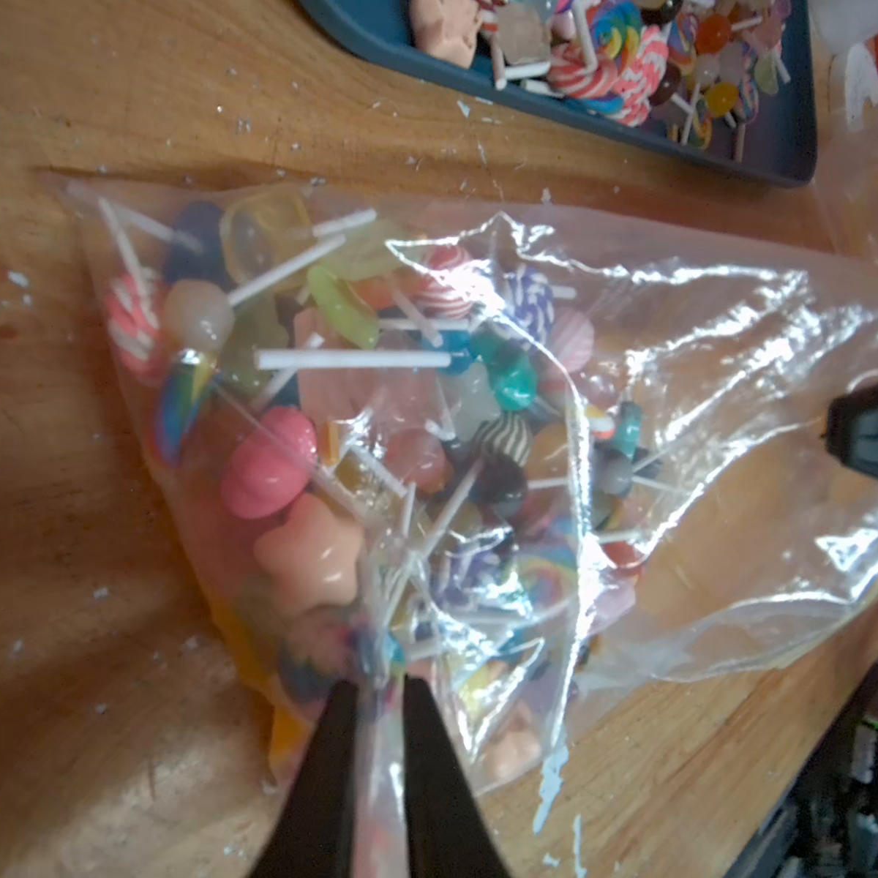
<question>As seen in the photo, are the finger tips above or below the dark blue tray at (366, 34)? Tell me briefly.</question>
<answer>The finger tips appear below the dark blue tray at (366, 34) in the photo.</answer>
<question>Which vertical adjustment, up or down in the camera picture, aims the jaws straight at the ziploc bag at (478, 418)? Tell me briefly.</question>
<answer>Up, as the camera sees it.</answer>
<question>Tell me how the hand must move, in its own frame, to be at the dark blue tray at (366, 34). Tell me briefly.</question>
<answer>Estimate: 0.1 inches left, 4.6 inches up and 3.9 inches forward.</answer>
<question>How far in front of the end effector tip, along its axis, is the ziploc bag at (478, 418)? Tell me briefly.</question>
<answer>I'd say 1.8 inches.</answer>
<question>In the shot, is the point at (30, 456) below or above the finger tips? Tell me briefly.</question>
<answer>The point at (30, 456) appears above the finger tips in the shot.</answer>
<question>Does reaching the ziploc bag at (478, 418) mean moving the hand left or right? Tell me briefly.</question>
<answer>right</answer>
